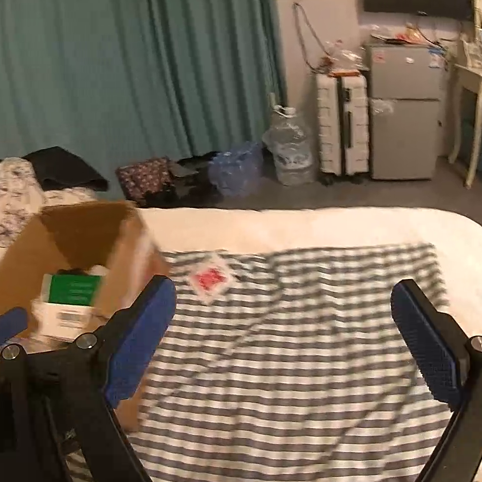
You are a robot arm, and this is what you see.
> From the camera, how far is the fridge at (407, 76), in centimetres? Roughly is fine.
The depth is 138 centimetres.
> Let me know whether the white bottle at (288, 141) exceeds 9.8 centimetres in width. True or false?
true
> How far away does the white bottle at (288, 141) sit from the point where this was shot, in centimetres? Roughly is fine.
I'd say 171 centimetres.
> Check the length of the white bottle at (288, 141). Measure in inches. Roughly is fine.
Probably 19 inches.
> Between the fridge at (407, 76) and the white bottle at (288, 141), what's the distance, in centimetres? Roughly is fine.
Estimated: 76 centimetres.
